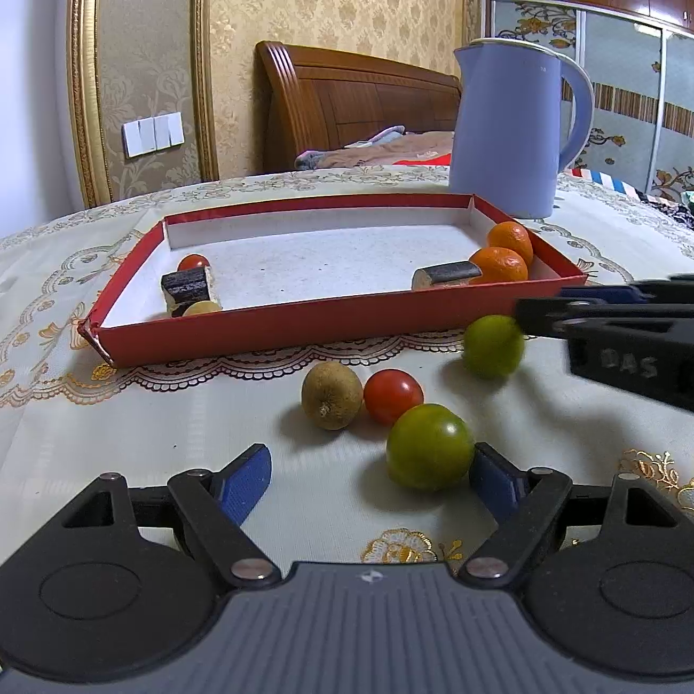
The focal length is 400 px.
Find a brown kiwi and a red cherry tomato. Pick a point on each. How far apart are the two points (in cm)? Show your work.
Brown kiwi: pixel (331, 394), depth ~ 16.7 cm
Red cherry tomato: pixel (390, 391), depth ~ 17.2 cm
Offset in the image plane ~ 2.5 cm
Depth offset = 17.2 - 16.7 = 0.5 cm
Total distance = sqrt(offset in the image plane**2 + depth offset**2) = sqrt(2.5**2 + 0.5**2) = 2.5 cm
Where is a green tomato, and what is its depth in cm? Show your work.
Pixel: (428, 444)
Edges: (386, 447), (473, 447)
Size in the image = 473 - 386 = 87 px
Real size ~ 3.3 cm
Depth = focal length * real size / size in the image = 400 * 3.3 / 87 = 15.2 cm
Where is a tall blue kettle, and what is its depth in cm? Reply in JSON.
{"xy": [509, 157], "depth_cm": 42.1}
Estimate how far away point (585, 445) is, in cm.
16.8
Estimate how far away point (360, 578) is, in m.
0.06
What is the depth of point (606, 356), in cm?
10.4
